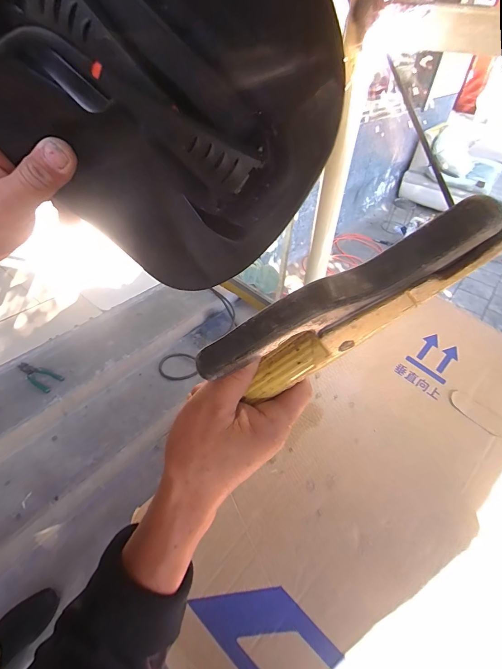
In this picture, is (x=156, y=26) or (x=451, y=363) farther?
(x=451, y=363)

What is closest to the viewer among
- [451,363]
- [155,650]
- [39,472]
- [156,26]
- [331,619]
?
[156,26]

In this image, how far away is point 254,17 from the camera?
0.139m

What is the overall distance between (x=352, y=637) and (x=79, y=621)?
1.233 feet

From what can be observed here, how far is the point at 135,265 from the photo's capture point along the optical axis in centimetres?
190.2

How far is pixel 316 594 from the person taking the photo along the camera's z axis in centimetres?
48.4

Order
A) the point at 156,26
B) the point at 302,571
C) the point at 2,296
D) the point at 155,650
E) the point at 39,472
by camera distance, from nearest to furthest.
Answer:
the point at 156,26
the point at 155,650
the point at 302,571
the point at 39,472
the point at 2,296

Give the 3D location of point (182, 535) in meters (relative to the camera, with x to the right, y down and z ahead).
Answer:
(-0.049, 0.143, 0.245)

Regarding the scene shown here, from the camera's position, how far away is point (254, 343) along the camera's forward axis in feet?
0.714

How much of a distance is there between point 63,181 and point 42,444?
4.039ft

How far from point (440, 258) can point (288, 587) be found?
1.718 feet

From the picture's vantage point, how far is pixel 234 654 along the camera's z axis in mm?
496

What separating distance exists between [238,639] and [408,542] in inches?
11.14

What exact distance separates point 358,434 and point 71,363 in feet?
3.838

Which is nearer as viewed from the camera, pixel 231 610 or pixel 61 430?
pixel 231 610

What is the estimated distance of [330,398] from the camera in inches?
22.97

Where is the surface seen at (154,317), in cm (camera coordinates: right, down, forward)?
(-45.1, -8.2, 156.3)

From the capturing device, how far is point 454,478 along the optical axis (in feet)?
1.592

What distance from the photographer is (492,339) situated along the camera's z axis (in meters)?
0.567

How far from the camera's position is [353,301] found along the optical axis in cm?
20.2

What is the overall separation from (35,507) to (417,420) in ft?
3.736

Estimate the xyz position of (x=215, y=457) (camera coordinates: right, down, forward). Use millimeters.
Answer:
(-25, 87, 241)

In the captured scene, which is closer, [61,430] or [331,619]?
[331,619]
